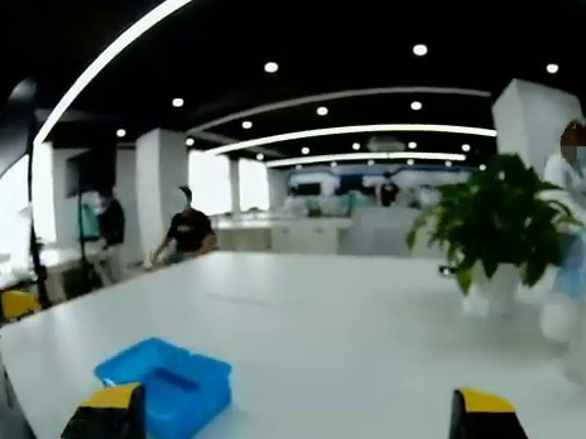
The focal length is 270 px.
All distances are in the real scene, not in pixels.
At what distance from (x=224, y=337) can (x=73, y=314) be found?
458mm

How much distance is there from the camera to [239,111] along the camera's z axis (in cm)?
373.7

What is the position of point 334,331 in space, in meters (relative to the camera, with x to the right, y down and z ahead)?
(0.074, 0.197, 0.442)

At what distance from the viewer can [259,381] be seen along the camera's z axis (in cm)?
30.6

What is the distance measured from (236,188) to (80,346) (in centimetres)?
456.5

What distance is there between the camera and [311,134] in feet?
14.566

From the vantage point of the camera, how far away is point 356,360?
34.7 cm

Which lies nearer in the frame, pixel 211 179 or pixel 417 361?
pixel 417 361

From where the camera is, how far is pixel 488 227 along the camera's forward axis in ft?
1.220

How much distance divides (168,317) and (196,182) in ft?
14.395

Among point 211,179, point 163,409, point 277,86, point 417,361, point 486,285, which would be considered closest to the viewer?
point 163,409

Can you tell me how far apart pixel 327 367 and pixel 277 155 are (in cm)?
459.5

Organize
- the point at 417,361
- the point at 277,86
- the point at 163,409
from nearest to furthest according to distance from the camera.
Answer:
the point at 163,409 → the point at 417,361 → the point at 277,86

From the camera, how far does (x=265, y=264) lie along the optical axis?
0.973 meters

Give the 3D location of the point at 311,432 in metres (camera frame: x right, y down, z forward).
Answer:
(0.019, 0.218, 0.213)

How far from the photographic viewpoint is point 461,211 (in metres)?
0.417

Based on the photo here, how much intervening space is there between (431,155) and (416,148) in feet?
1.034

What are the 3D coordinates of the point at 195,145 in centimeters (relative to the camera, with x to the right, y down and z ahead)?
(-176.9, -139.6, 455.9)

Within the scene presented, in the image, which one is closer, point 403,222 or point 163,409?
point 163,409

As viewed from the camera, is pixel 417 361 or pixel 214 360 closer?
pixel 214 360

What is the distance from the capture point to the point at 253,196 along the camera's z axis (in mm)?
4775

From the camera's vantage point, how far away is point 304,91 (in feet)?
10.979

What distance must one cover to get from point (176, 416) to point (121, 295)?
60.7cm
